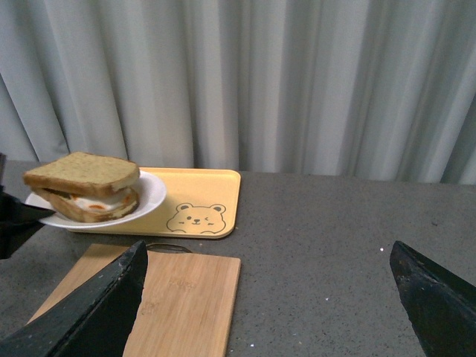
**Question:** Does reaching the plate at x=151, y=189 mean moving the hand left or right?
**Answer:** Left

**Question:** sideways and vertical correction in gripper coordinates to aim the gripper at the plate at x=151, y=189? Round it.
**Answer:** 16 cm left, 19 cm down

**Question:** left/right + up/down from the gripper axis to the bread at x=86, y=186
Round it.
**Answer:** 22 cm left, 14 cm down

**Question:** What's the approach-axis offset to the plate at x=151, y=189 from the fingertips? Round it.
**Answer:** Approximately 35 cm

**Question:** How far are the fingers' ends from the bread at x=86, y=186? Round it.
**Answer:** Approximately 37 cm

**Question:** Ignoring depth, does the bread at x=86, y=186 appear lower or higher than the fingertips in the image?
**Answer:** Higher

